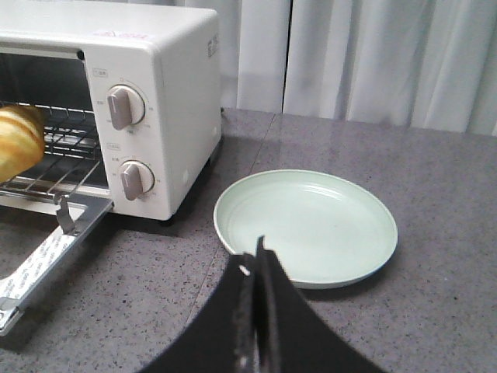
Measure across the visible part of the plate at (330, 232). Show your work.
Physical span ≈ 19.2 cm
Edges: (230, 186), (383, 264)
Span in the image = √((383 - 230)² + (264 - 186)²) = 172 px
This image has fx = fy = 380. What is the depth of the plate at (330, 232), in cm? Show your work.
Depth = focal length · physical span / span in the image = 380 · 19.2 / 172 = 42.4 cm
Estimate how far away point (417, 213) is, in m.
0.474
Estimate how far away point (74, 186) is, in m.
0.424
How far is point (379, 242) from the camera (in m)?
0.400
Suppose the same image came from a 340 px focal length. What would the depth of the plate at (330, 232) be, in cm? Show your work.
Depth = focal length · physical span / span in the image = 340 · 19.2 / 172 = 38.0 cm
